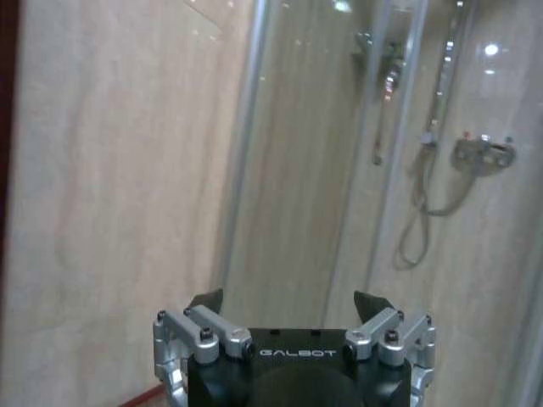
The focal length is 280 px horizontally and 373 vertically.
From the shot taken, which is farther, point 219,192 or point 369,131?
point 219,192

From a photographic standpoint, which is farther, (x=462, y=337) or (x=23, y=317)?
(x=462, y=337)

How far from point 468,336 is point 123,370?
1.23 m

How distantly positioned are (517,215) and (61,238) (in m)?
1.34

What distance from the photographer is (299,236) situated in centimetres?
72.8

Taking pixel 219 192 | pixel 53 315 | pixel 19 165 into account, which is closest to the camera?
pixel 19 165

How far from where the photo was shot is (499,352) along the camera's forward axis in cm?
100.4

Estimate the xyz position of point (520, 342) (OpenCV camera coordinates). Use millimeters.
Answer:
(745, 308, 835)

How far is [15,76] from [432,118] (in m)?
1.17

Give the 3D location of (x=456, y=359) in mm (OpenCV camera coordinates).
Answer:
(744, 468, 1125)

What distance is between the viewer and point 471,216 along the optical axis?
1.06 metres

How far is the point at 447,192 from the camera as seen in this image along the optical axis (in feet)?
3.62

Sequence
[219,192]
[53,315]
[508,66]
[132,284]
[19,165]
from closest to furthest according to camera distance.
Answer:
[19,165], [53,315], [132,284], [219,192], [508,66]

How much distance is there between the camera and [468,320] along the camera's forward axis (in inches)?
43.25

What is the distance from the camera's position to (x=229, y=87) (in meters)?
0.77

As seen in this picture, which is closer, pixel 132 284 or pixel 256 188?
pixel 132 284

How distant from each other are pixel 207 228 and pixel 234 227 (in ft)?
0.27

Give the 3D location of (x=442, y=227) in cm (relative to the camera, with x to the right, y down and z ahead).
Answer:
(66.0, 6.2, 108.0)

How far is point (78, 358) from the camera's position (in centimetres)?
61.7

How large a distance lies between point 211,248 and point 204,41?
429mm

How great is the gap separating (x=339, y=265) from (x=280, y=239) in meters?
0.18

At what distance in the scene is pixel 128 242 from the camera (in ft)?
2.13

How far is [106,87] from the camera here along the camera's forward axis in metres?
0.56
